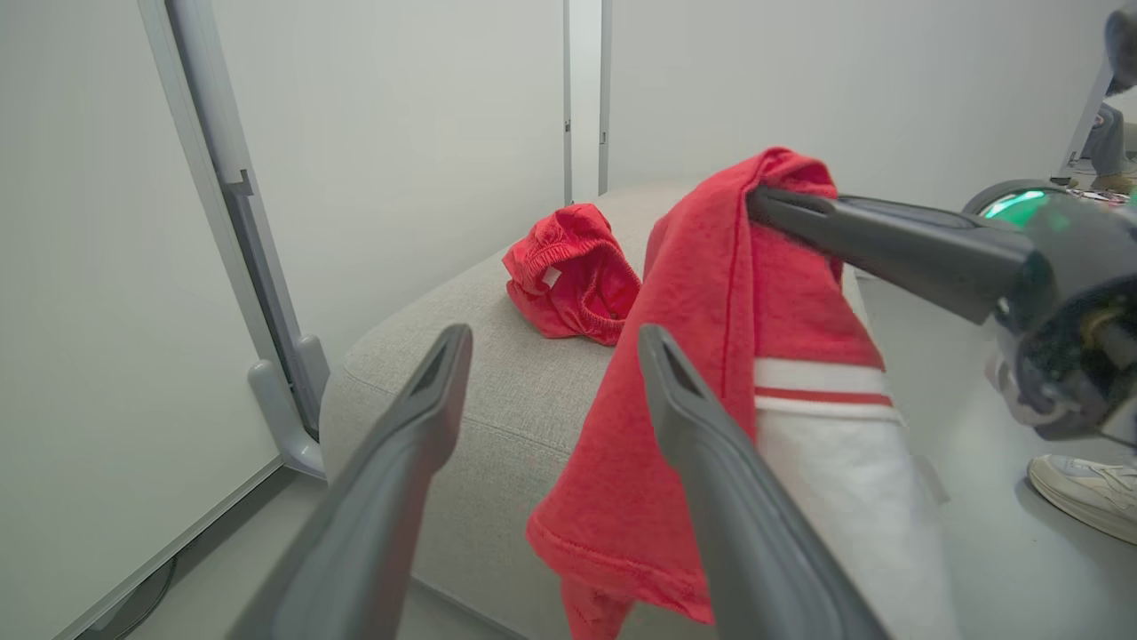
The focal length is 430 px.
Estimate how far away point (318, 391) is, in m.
0.700
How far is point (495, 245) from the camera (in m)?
1.155
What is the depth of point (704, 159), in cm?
120.9
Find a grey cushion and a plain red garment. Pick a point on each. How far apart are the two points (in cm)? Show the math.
Grey cushion: pixel (535, 374), depth ~ 38.0 cm
Plain red garment: pixel (574, 285), depth ~ 41.0 cm
Offset across the image ~ 8.7 cm
Depth offset = 41.0 - 38.0 = 3.0 cm
Distance = sqrt(offset across the image**2 + depth offset**2) = sqrt(8.7**2 + 3.0**2) = 9.2 cm
